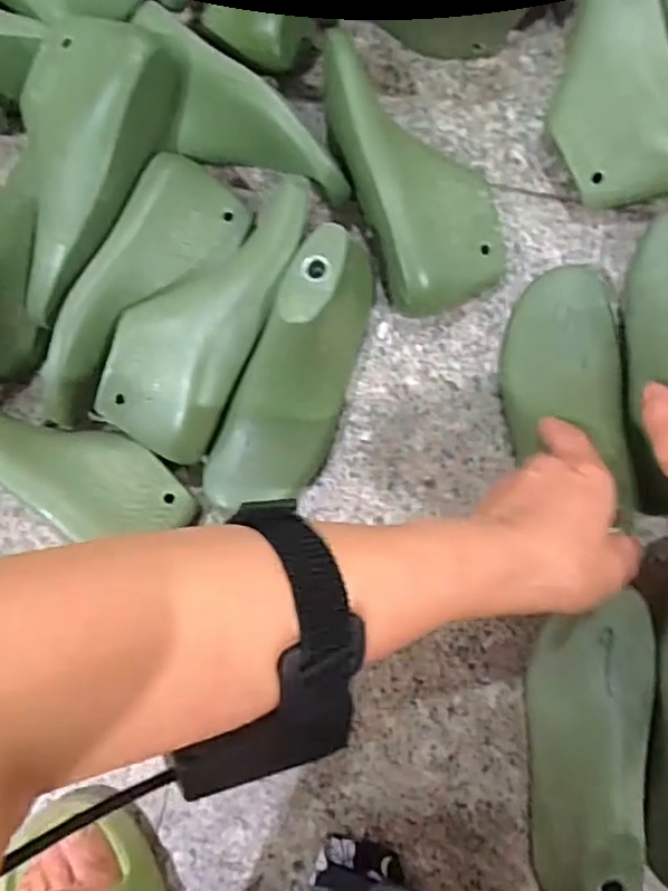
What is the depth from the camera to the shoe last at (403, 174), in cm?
44.1
